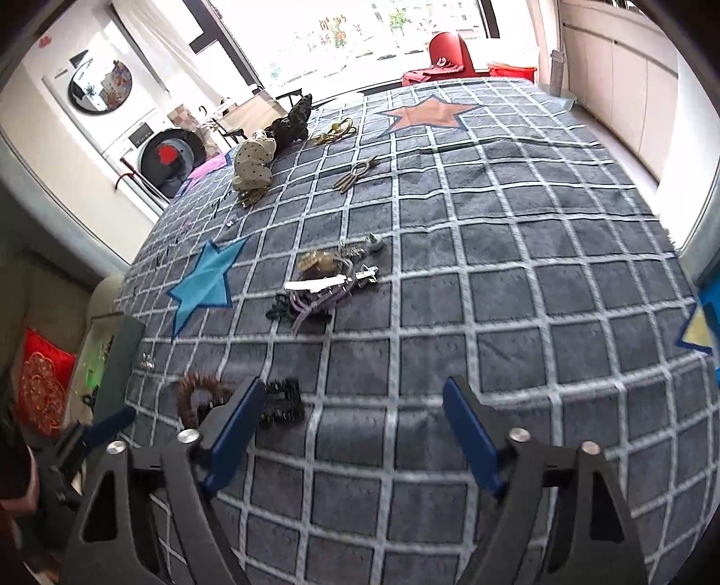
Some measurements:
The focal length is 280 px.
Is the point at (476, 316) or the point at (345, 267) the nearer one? The point at (476, 316) is closest.
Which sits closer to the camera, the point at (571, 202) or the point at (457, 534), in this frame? That's the point at (457, 534).
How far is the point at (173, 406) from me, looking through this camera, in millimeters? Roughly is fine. 192 mm from the camera.
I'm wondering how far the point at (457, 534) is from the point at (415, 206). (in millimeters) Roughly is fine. It's about 216 mm.
